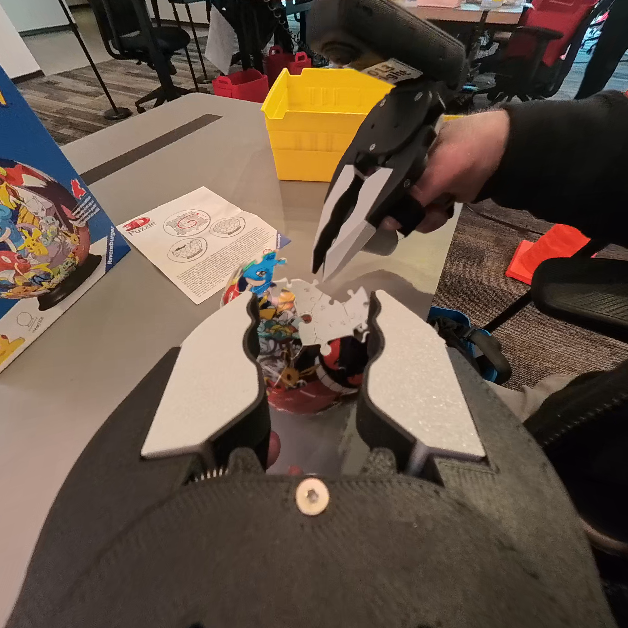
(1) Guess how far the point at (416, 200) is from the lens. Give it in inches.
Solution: 8.4 inches.
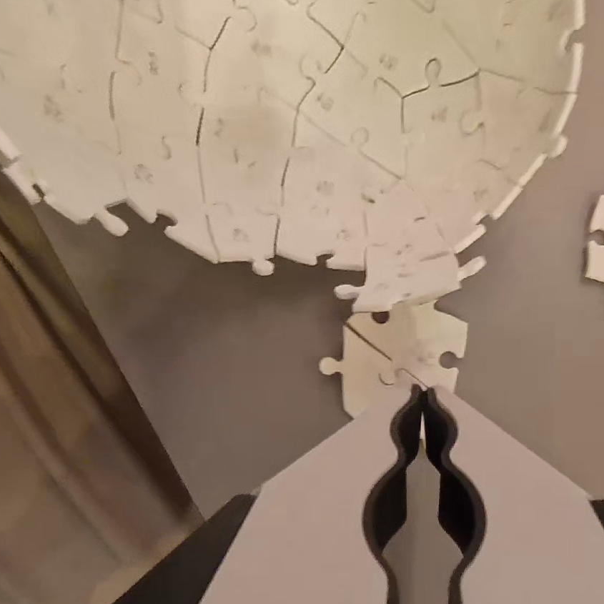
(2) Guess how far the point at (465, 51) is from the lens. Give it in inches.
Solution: 6.7 inches.
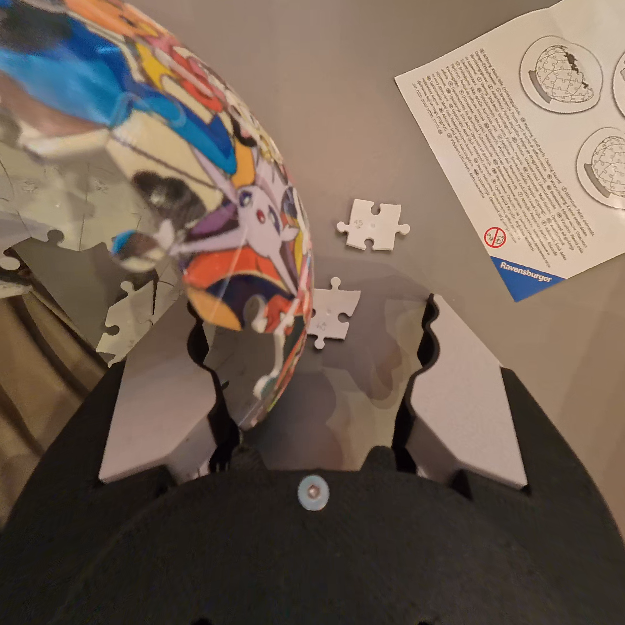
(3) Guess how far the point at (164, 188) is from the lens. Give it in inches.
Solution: 1.6 inches.
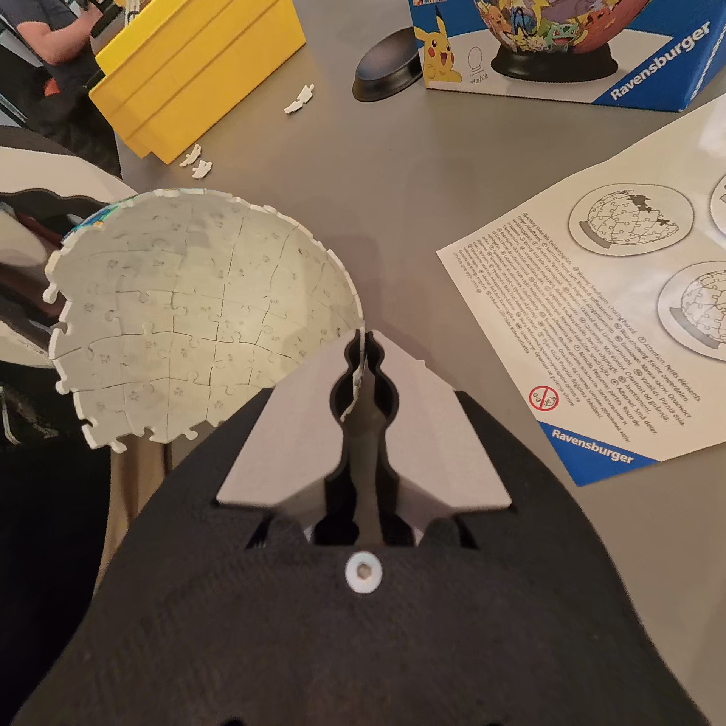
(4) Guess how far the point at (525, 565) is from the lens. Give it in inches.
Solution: 2.1 inches.
